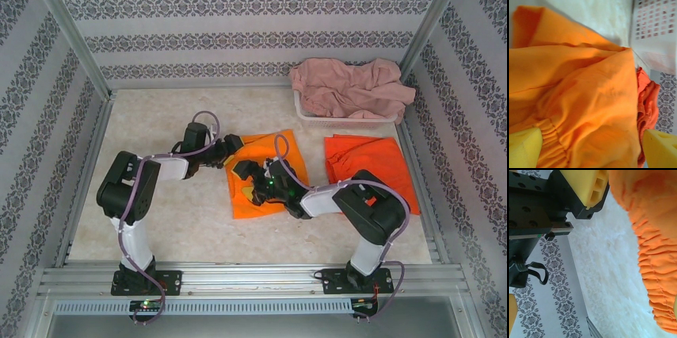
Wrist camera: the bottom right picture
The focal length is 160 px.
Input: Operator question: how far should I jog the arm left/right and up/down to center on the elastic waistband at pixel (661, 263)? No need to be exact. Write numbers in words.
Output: four centimetres to the right, two centimetres up
